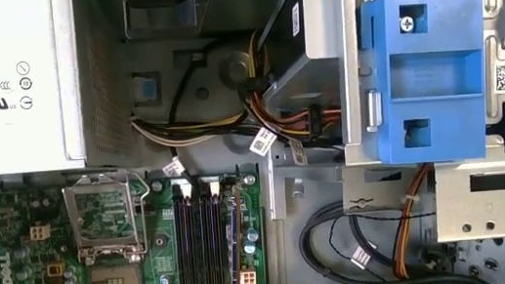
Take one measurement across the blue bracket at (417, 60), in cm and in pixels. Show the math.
Actual size: about 4.1 cm
Edges: (374, 61), (483, 59)
Size in pixels = sqrt((483 - 374)^2 + (61 - 59)^2) = 109 px
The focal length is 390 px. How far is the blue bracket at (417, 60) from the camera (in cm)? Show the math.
Depth = focal length * actual size / size in pixels = 390 * 4.1 / 109 = 14.7 cm
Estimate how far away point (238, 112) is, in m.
0.306
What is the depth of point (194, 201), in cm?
29.5
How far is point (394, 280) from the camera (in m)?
0.323
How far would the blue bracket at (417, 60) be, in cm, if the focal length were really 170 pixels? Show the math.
Depth = focal length * actual size / size in pixels = 170 * 4.1 / 109 = 6.4 cm
